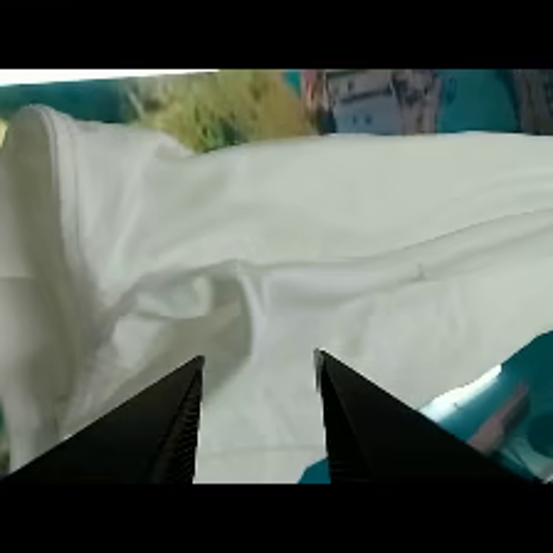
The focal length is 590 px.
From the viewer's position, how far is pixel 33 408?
256 millimetres

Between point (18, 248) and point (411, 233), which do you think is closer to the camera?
point (18, 248)

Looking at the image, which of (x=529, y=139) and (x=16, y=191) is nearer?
(x=16, y=191)

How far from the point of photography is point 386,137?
36.3 centimetres

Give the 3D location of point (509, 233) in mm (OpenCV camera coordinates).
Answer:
(192, -40, 451)

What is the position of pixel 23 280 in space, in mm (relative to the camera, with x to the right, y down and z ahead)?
(-98, -2, 247)

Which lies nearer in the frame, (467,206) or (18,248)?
(18,248)

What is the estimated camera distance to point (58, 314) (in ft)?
0.83

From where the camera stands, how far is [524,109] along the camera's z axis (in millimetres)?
449

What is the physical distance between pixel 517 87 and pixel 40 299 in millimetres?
372

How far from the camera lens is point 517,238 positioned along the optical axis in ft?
1.50

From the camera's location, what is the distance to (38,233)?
0.24 meters

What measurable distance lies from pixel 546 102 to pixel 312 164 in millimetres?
253

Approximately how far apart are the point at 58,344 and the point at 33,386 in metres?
0.02

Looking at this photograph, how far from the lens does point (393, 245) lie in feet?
1.25

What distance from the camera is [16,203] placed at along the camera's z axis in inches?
9.50

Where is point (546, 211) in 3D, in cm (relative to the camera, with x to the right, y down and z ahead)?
(23.4, -6.1, 47.9)

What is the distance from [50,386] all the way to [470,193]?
0.31 m

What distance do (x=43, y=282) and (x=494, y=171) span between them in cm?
33.4

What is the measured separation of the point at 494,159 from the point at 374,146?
0.13 metres

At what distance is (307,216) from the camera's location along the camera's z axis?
327mm
